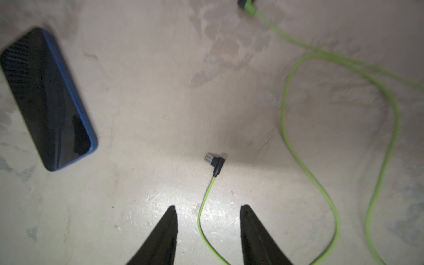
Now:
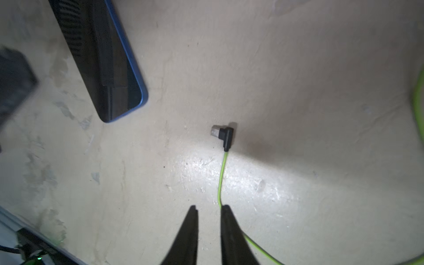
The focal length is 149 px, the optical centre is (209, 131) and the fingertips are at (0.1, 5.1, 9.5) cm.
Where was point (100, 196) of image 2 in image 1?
[36, 255]
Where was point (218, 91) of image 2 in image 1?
[158, 137]
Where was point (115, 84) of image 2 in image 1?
[66, 125]
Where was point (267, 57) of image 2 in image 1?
[190, 113]
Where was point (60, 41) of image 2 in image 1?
[6, 96]
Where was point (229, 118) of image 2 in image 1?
[168, 157]
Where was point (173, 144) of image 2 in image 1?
[121, 184]
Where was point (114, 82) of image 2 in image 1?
[64, 123]
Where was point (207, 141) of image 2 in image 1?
[151, 178]
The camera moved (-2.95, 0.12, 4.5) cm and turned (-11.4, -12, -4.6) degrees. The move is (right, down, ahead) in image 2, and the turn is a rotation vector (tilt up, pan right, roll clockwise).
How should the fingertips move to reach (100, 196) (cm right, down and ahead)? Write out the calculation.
Match in image 1: (36, 255)
Lens distortion: small
Without the rotation = (36, 255) rotated by (11.4, 12, 4.6) degrees = (103, 187)
Shift in y = 187 - 196 = -9 px, too small to triangulate
Depth by eye: about 21.6 cm
Right of the camera: about -15.9 cm
Down from the camera: about 8.8 cm
From the fingertips = (right, down, depth) - fingertips = (-15.9, 8.8, 21.6) - (0.1, 5.1, 9.5) = (-16.0, 3.7, 12.1) cm
If I closed now, would that point be between the fingertips? no
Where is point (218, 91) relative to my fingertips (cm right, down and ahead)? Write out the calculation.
Match in image 1: (158, 137)
Lens distortion: small
Without the rotation = (158, 137) rotated by (11.4, 12, 4.6) degrees = (191, 105)
Shift in x = 191 - 218 = -27 px
Pixels from centre = 191 - 209 = -18 px
Depth = (focal length * move right - pixels from centre * move ahead) / shift = (149 * (-2.95) - (-18) * 4.5) / (-27) = (-439.55 - (-81)) / (-27) = -358.55 / (-27) = 13.3 cm
Right of the camera: about 0.8 cm
Down from the camera: about -3.3 cm
From the fingertips = (right, down, depth) - fingertips = (0.8, -3.3, 13.3) - (0.1, 5.1, 9.5) = (0.7, -8.4, 3.8) cm
If I closed now, would that point be between the fingertips? no
